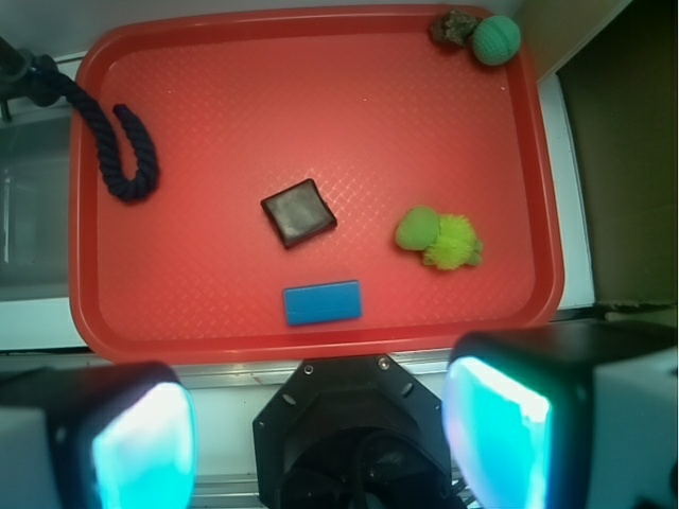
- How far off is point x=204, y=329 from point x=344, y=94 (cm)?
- 24 centimetres.
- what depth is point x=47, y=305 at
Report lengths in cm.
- 30 centimetres.
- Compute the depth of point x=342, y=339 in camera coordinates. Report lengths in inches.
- 11 inches.
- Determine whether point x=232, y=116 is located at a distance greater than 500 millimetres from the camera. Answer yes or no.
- No.
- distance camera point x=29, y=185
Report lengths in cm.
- 31 centimetres.
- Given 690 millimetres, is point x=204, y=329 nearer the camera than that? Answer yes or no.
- Yes.
